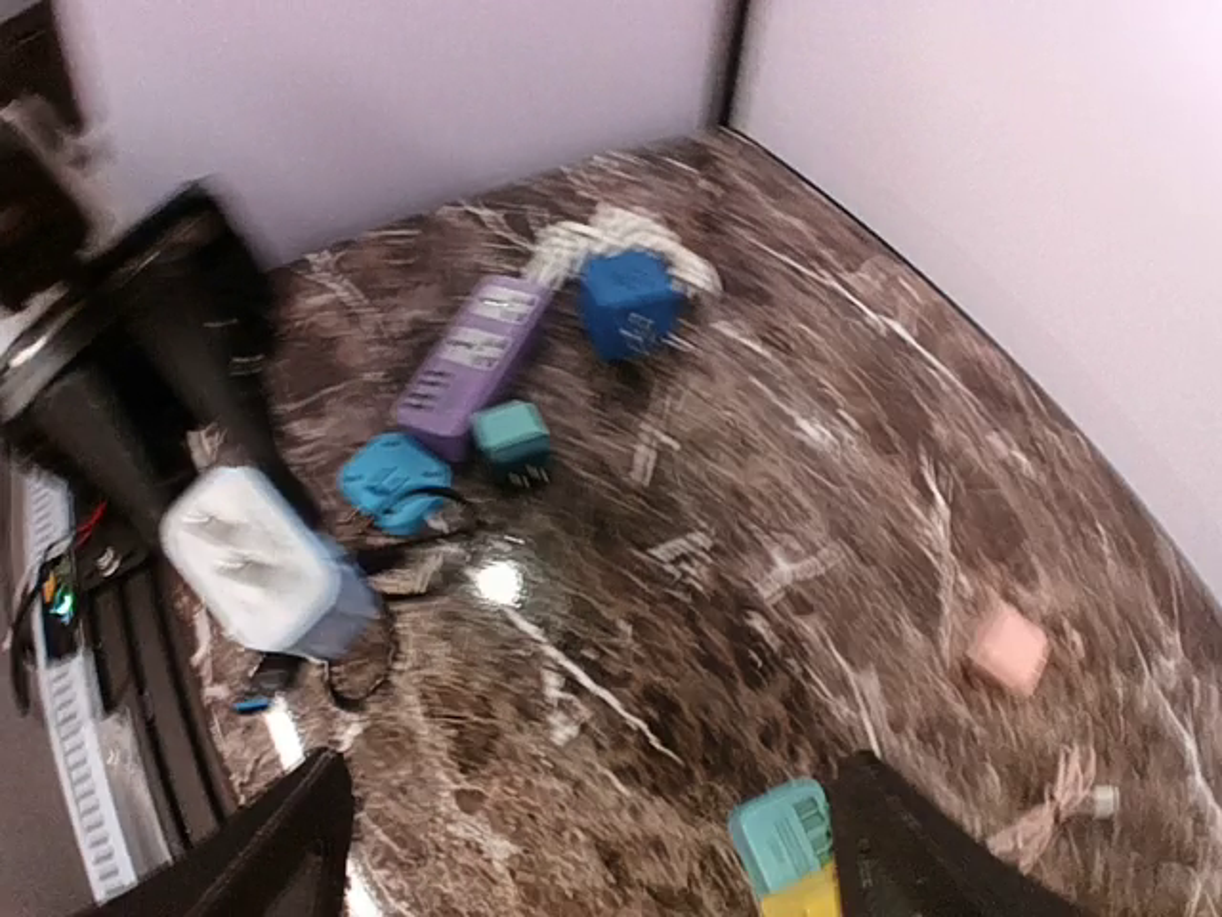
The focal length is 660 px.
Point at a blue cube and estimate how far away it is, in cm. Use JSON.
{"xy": [631, 297], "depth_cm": 46.0}
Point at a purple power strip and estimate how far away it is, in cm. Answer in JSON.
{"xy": [468, 371], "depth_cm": 45.1}
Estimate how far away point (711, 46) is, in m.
0.673
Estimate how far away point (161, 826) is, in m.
0.290
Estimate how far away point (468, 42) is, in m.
0.527
